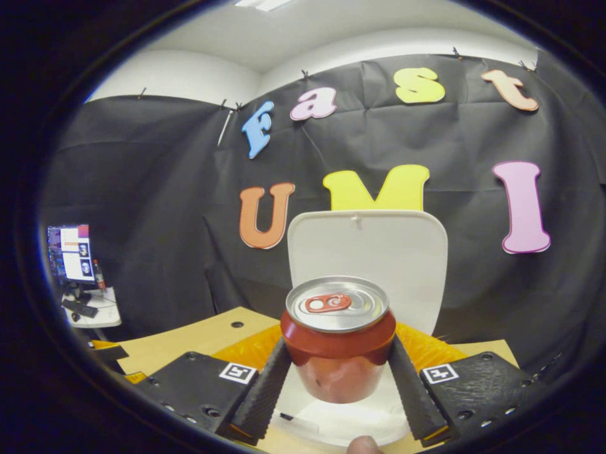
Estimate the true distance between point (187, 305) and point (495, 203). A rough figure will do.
1460 mm.
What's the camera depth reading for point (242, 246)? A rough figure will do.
900 mm.
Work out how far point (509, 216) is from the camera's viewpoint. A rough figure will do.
313 mm.
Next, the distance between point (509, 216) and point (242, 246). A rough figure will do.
1017 mm.
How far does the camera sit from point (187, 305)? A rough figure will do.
944 mm.
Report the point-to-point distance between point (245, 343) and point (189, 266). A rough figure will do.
1082 mm.
